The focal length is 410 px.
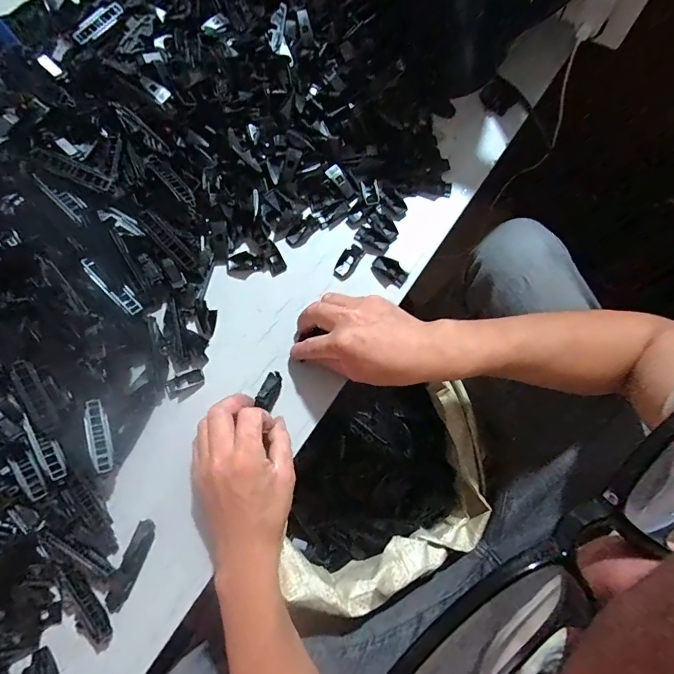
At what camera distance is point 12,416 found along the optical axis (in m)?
0.392

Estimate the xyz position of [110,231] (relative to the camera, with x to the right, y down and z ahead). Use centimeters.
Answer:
(-23.9, -11.1, 42.7)

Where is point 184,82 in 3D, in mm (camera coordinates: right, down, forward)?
(-182, -304, 484)

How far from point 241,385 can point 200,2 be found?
51.2cm

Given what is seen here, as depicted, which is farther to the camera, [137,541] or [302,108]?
[302,108]

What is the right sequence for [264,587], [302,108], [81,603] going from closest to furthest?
1. [264,587]
2. [81,603]
3. [302,108]

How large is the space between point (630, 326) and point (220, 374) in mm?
421

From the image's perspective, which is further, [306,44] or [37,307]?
[306,44]

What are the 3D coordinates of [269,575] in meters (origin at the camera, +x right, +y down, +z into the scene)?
(-0.058, 0.207, 0.352)

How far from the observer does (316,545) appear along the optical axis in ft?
1.825

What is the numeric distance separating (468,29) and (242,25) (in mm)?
294

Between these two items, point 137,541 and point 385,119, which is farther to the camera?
point 385,119

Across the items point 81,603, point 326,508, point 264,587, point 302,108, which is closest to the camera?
point 264,587

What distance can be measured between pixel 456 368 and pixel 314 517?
1.052ft

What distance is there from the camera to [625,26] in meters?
0.557

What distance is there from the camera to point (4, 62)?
0.415 meters

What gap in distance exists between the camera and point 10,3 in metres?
0.539

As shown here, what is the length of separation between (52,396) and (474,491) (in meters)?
0.499

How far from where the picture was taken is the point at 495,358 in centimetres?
38.3

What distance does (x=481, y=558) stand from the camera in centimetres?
50.2

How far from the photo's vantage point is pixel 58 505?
1.322 ft

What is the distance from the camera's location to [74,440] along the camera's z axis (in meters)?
0.408

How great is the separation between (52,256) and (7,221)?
4.6cm
